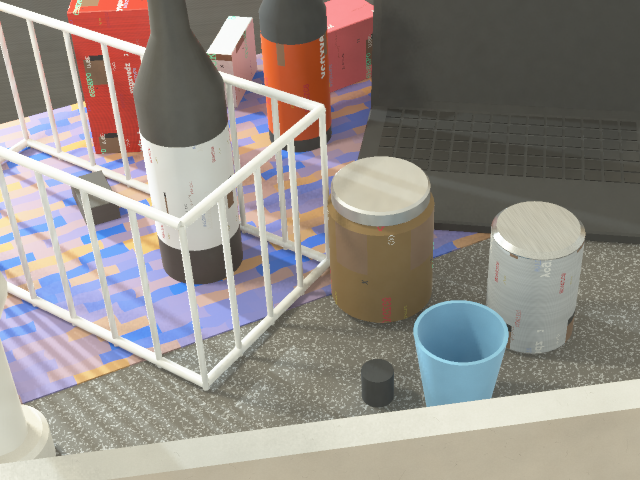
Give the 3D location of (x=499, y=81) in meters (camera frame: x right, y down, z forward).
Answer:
(0.192, -0.169, 1.175)

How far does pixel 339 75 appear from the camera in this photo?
125.1cm

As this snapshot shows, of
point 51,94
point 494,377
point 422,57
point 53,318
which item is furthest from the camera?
point 51,94

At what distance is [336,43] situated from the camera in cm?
122.4

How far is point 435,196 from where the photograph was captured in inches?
42.26

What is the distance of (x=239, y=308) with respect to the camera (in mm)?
976

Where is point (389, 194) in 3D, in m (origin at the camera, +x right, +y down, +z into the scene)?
(0.057, -0.037, 0.895)

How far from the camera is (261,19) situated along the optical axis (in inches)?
42.92

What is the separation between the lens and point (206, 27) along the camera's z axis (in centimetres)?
155.1

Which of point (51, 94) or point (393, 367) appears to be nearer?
point (393, 367)

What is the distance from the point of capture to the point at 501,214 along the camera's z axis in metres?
0.889

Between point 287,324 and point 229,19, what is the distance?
451 mm

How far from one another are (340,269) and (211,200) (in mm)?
162

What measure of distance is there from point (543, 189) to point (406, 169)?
212 millimetres

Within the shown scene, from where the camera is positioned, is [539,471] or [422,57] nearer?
[539,471]

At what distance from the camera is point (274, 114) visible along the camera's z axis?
0.944 meters

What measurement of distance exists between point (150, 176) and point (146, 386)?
0.592 ft

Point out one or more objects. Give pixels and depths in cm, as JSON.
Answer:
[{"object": "laptop", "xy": [512, 107], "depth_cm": 118.3}, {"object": "cup", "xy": [459, 342], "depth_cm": 87.5}]
